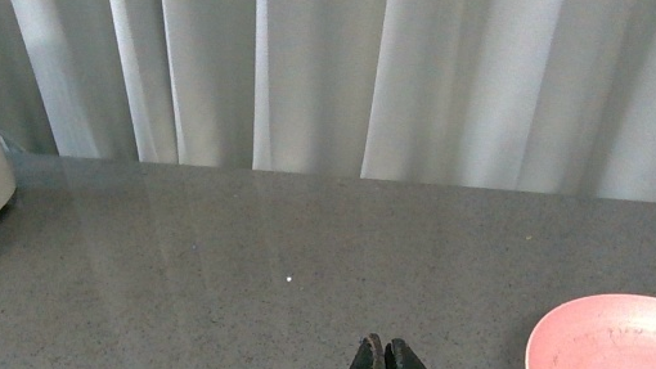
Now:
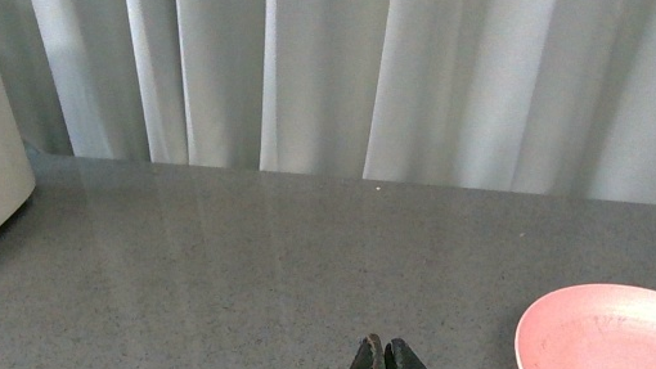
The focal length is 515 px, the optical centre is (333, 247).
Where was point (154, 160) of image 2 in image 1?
[143, 159]
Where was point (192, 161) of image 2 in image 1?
[182, 160]
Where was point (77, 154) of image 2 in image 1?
[62, 153]
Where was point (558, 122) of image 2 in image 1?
[566, 118]
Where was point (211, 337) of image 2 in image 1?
[199, 355]
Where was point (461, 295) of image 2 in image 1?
[465, 305]
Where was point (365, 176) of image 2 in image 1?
[364, 175]
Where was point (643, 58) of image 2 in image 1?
out of view
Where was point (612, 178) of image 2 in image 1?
[623, 175]
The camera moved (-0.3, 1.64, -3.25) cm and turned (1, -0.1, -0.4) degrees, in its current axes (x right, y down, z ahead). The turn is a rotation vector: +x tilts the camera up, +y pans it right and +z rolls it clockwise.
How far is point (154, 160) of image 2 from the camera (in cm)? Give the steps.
In image 1: (143, 159)
Lens distortion: small
Without the rotation = (143, 159) rotated by (-1, 0.1, 0.4) degrees = (145, 167)
Parallax in x = 145 - 154 = -9 px, too small to triangulate
Depth ≈ 78.4 cm
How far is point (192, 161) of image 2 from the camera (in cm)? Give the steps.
In image 1: (182, 160)
Lens distortion: small
Without the rotation = (182, 160) rotated by (-1, 0.1, 0.4) degrees = (184, 168)
Parallax in x = 184 - 192 = -8 px, too small to triangulate
Depth ≈ 77.1 cm
